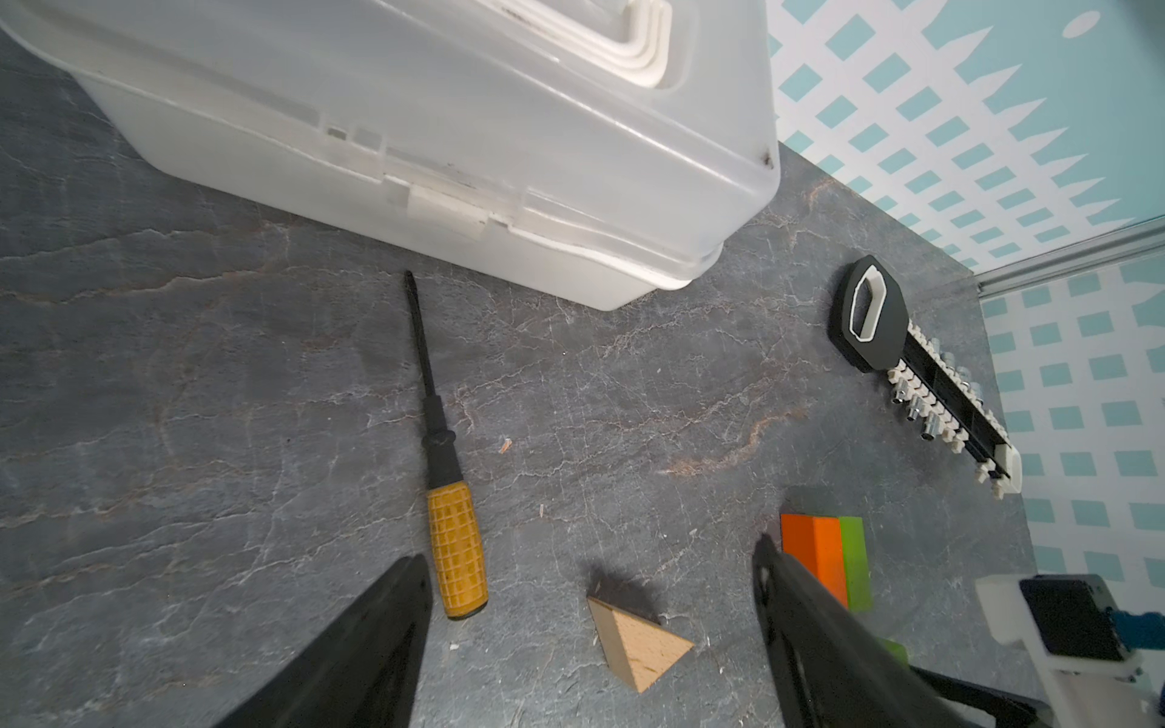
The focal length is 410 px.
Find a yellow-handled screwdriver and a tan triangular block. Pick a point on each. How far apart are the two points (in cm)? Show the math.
Yellow-handled screwdriver: at (450, 541), depth ≈ 18.4 cm
Tan triangular block: at (636, 636), depth ≈ 20.8 cm
Difference across the image ≈ 10.3 cm
Depth difference = 20.8 − 18.4 = 2.4 cm
Distance = √(difference across the image² + depth difference²) = √(10.3² + 2.4²) = 10.6 cm
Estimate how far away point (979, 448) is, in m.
0.436
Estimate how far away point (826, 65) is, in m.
0.399
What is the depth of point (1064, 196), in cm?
52.3
